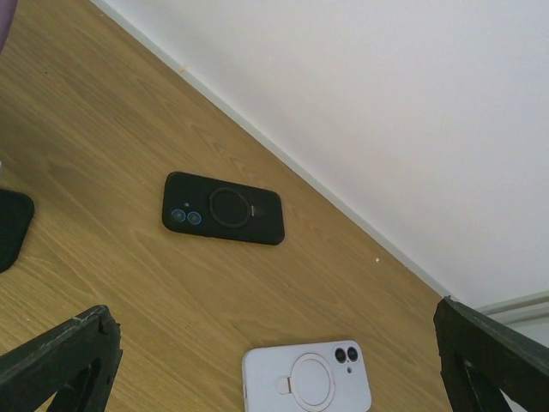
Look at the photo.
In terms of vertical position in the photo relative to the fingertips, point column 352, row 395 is further down.
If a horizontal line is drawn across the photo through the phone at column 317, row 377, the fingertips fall above it.
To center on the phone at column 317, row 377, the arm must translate right.
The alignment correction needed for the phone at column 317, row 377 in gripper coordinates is 0.044 metres to the right and 0.249 metres down.
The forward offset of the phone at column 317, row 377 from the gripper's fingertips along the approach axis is 0.169 metres.
